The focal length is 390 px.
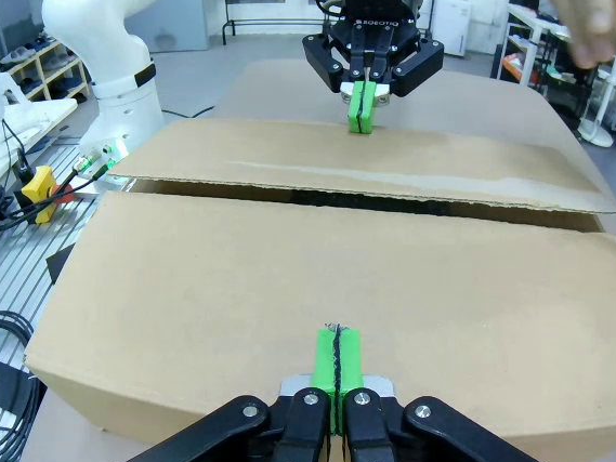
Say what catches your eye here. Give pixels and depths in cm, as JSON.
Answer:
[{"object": "yellow stop button", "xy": [37, 182], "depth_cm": 57.8}]

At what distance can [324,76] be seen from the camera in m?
0.32

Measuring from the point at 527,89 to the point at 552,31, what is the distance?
6.851ft

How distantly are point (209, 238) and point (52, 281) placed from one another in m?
0.44

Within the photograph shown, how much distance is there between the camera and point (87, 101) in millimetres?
2784

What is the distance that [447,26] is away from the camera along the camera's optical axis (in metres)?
3.21

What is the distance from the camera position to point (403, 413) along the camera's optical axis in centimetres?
9.5

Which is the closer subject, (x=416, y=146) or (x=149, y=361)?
(x=149, y=361)

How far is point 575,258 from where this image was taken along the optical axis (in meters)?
0.19

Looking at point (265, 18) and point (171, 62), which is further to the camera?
point (265, 18)

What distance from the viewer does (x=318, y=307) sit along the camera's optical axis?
0.585 feet

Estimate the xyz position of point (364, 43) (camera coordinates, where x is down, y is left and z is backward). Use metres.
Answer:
(-0.160, -0.047, -0.307)

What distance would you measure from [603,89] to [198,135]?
3.17 meters

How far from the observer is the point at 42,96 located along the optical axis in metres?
2.45

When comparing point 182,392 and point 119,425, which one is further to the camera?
point 119,425

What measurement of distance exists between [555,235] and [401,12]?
0.735ft

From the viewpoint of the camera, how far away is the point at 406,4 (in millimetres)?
290

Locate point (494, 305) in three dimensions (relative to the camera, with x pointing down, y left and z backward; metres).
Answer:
(0.036, -0.091, -0.175)
